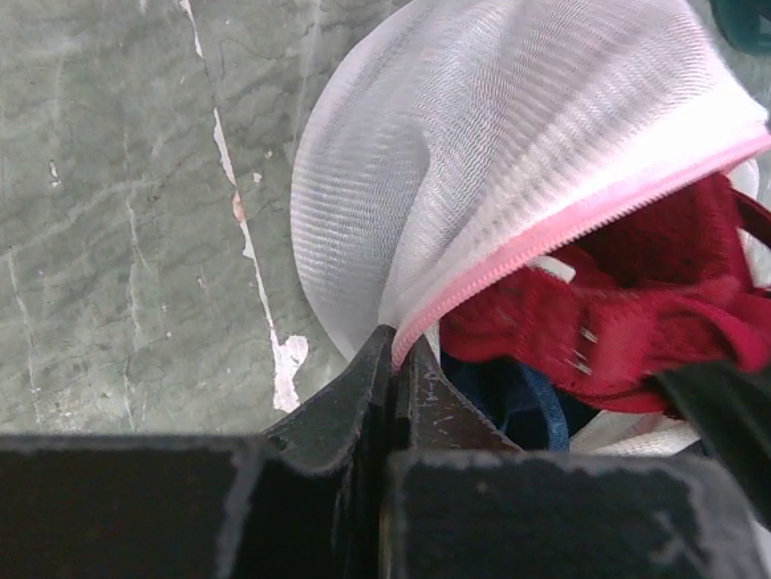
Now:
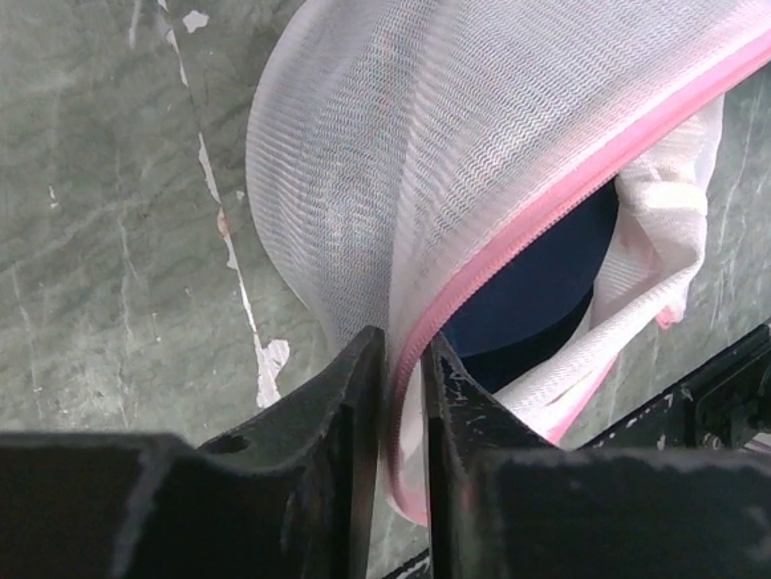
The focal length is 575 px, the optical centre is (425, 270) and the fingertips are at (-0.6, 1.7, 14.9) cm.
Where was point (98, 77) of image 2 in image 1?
[106, 43]
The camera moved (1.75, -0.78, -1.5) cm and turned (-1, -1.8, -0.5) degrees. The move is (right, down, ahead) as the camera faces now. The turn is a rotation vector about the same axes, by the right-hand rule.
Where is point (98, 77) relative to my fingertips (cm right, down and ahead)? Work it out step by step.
Same point in image 1: (106, 43)
Lens distortion: small
With the camera's turn undone = (106, 43) rotated by (1, 1.8, 0.5) degrees = (129, 33)
Parallax in y = 33 - 77 = -44 px
Pixels from centre = 33 - 270 = -237 px
Depth = (focal length * move down - pixels from centre * move ahead) / parallax = (575 * (-0.78) - (-237) * (-1.5)) / (-44) = (-448.5 - 355.5) / (-44) = -804 / (-44) = 18.3 cm
Right of the camera = (x - centre x) * depth / focal length = (98 - 425) * 18.3 / 575 = -10.4 cm
Down from the camera = (y - centre y) * depth / focal length = (77 - 270) * 18.3 / 575 = -6.1 cm
Offset = (right, down, depth) - fingertips = (-10.4, -6.1, 18.3) - (-0.6, 1.7, 14.9) = (-9.8, -7.8, 3.4) cm
Is that point where the fingertips would close? no
